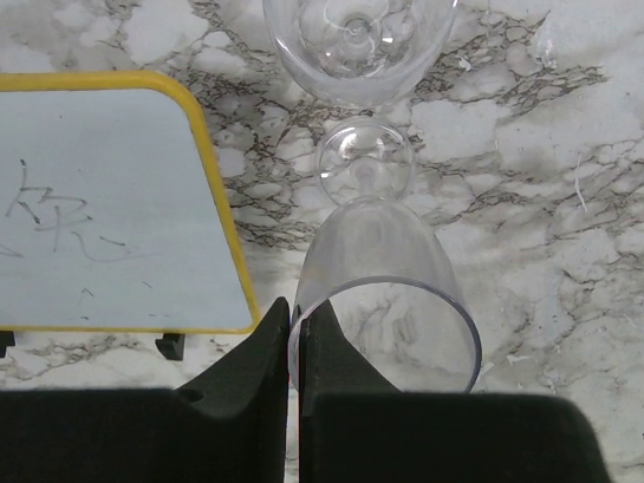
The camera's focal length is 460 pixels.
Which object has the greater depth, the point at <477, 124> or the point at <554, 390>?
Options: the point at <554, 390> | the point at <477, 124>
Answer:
the point at <554, 390>
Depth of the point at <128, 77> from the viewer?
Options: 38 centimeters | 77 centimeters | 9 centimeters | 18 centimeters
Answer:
18 centimeters
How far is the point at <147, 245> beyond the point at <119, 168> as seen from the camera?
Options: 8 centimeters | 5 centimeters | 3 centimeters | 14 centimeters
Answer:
5 centimeters
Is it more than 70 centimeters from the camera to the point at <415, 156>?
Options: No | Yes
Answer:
No
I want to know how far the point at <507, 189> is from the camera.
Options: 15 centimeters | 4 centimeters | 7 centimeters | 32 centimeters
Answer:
32 centimeters
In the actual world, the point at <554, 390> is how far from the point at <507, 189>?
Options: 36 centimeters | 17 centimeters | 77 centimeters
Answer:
17 centimeters
